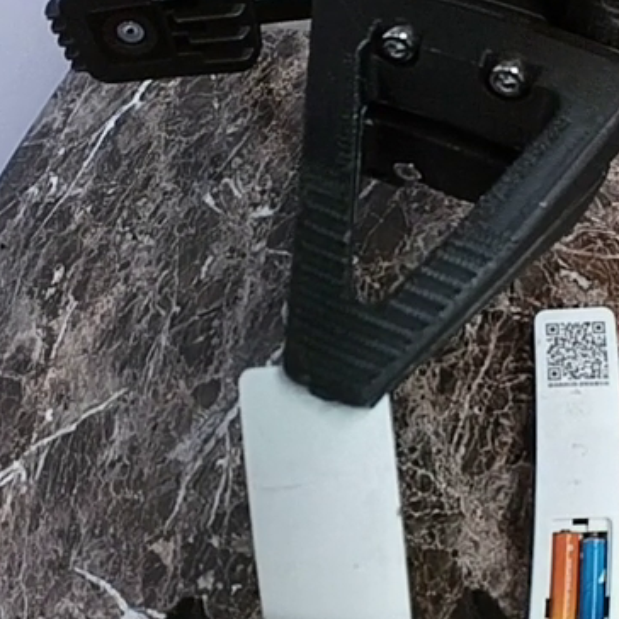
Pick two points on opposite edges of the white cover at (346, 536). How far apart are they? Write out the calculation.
Actual size ≈ 2.4 cm
Opposite edges: (253, 546), (404, 531)
Apparent size = √((404 - 253)² + (546 - 531)²) = 152 px
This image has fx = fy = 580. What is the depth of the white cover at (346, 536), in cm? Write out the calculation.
Depth = focal length × actual size / apparent size = 580 × 2.4 / 152 = 9.2 cm
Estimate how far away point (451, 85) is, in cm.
10.0
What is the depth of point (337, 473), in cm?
8.9
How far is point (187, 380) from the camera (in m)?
0.31
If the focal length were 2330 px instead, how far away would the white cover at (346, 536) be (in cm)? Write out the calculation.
Depth = focal length × actual size / apparent size = 2330 × 2.4 / 152 = 36.8 cm
